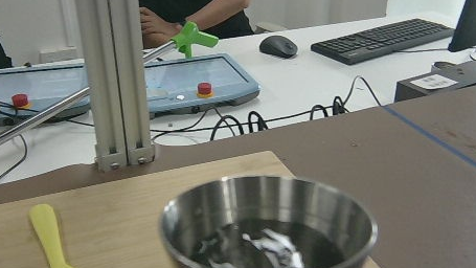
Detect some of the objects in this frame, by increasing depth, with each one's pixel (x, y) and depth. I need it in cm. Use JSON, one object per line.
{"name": "red push button", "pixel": [20, 101], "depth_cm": 90.9}
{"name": "red push button", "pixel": [204, 89], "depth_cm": 95.9}
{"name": "black computer mouse", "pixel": [277, 45], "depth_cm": 126.0}
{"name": "black keyboard", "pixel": [375, 42], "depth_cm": 129.7}

